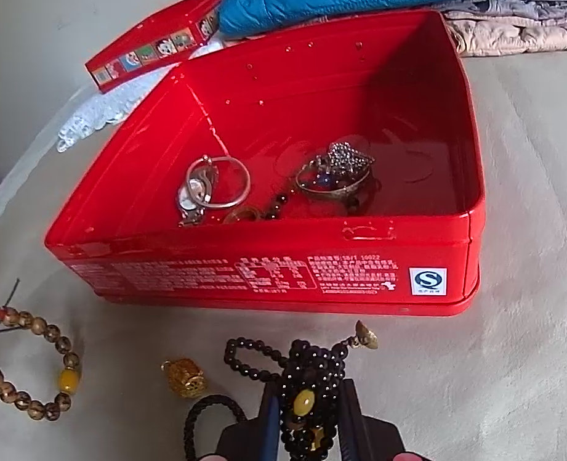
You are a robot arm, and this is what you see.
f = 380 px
viewer distance to the point at (173, 398): 0.18 m
distance from camera to the point at (245, 253): 0.16 m
camera range gap the point at (38, 337) over the point at (159, 384): 0.07 m
depth at the point at (45, 44): 0.77 m
estimated depth of the point at (379, 405): 0.15 m
straight-line distance the point at (379, 405) to the point at (308, 174): 0.16 m
